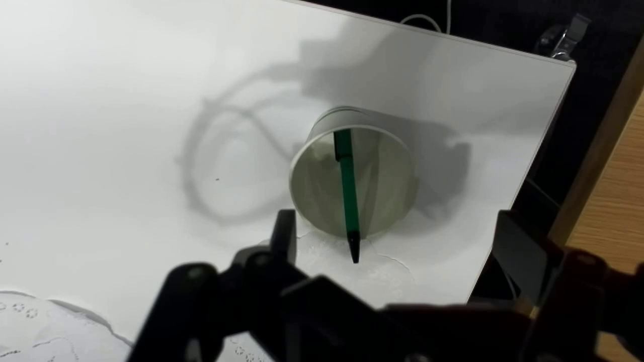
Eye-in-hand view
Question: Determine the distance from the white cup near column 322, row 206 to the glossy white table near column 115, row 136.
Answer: approximately 8 inches

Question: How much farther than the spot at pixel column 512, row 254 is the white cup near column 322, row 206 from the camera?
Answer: approximately 5 inches

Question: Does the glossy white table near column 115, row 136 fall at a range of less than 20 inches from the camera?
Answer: yes

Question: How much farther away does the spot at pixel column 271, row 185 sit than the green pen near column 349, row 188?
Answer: approximately 4 inches

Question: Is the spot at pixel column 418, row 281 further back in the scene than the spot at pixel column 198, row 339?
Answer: yes

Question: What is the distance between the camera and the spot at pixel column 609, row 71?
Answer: approximately 42 inches

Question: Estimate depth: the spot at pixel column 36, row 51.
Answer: approximately 12 inches

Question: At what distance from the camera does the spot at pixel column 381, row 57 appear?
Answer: approximately 12 inches

